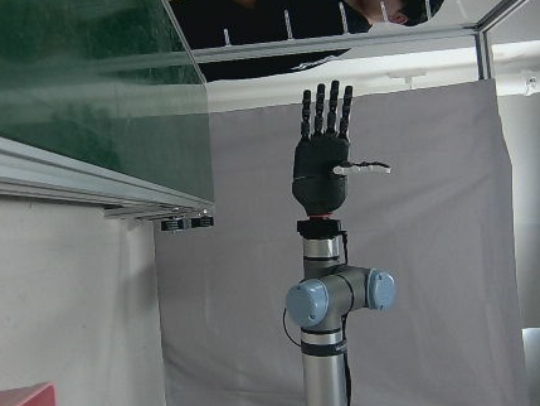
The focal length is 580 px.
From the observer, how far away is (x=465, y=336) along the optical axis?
1555 millimetres

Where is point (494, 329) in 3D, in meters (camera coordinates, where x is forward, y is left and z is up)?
(1.553, -0.574, -0.324)

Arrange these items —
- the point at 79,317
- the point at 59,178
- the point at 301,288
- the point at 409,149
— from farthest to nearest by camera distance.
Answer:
1. the point at 409,149
2. the point at 301,288
3. the point at 79,317
4. the point at 59,178

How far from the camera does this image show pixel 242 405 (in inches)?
62.32

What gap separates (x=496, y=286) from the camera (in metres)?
1.552

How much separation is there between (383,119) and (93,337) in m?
0.954

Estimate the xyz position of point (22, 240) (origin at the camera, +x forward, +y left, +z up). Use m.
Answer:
(0.734, 0.321, -0.048)

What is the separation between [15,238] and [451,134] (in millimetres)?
1184

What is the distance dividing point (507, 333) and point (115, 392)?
100.9 centimetres

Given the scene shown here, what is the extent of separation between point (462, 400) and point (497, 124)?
0.720 metres

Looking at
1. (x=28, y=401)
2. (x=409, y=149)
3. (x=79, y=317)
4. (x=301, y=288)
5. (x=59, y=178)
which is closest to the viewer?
(x=59, y=178)

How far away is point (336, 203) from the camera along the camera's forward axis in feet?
3.890

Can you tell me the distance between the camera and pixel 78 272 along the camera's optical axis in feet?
3.082

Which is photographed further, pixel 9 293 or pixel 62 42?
pixel 9 293

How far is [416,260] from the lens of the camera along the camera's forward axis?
156.0 centimetres

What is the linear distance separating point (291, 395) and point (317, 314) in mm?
628

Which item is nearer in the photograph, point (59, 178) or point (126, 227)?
point (59, 178)

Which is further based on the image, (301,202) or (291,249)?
(291,249)

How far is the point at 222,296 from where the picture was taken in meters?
1.576

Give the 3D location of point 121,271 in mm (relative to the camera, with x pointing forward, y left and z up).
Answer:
(1210, 312, -144)

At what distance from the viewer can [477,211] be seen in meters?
1.555

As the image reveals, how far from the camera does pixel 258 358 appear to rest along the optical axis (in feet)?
5.167

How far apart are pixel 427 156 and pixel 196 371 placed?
0.842 m
